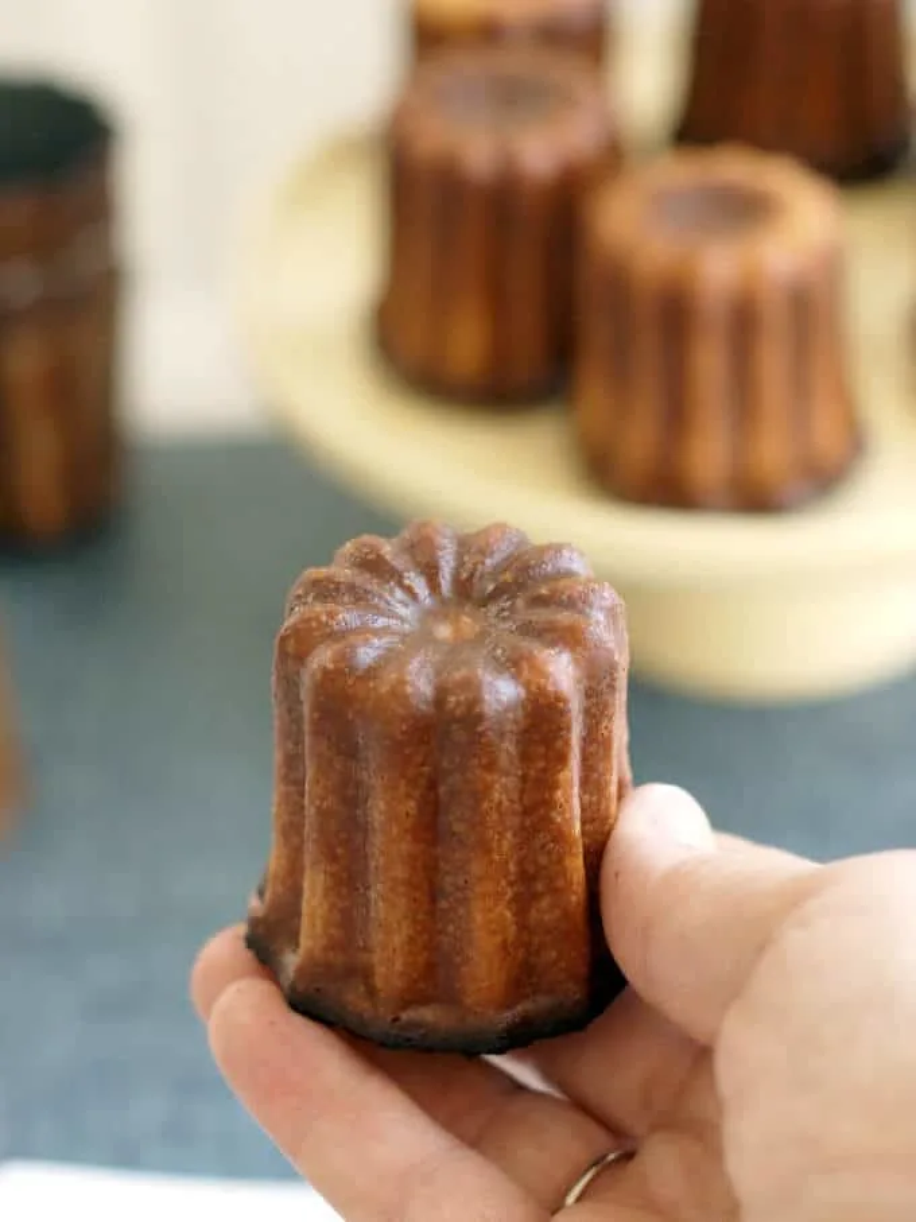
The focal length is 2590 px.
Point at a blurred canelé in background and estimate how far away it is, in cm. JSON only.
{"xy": [714, 333], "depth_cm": 42.6}
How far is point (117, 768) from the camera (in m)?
0.517
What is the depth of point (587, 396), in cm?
44.6
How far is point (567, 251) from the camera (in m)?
0.469
